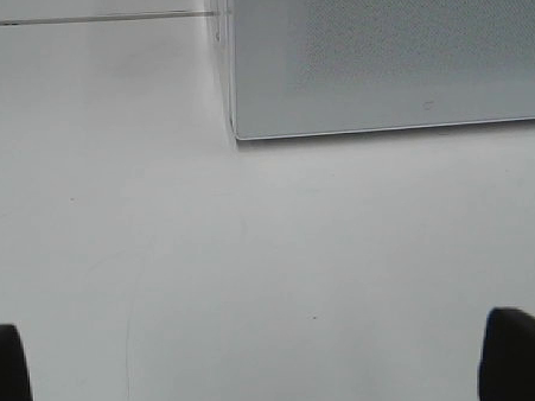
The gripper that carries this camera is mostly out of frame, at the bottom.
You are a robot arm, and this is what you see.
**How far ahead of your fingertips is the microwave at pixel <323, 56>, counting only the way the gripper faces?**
That'd be 0.419 m.

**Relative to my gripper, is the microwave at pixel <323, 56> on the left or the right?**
Right, that's it.

